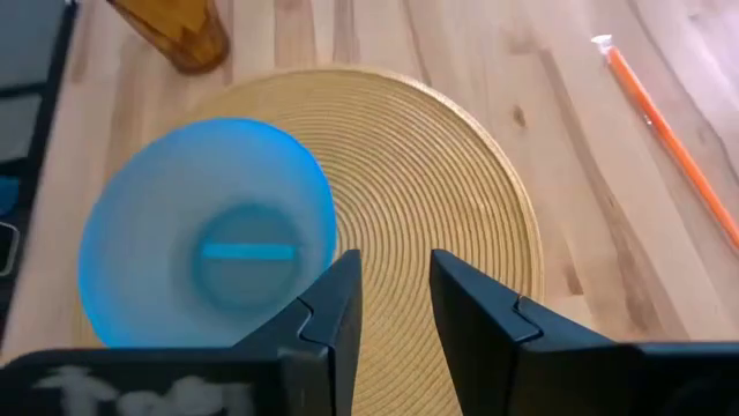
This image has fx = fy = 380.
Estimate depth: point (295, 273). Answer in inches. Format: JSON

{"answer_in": 11.4}

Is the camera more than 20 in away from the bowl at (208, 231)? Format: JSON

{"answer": false}

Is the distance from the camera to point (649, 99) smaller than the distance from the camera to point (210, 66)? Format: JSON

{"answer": true}

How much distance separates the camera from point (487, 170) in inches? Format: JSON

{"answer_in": 12.1}

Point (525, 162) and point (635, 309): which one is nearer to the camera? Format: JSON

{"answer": "point (635, 309)"}

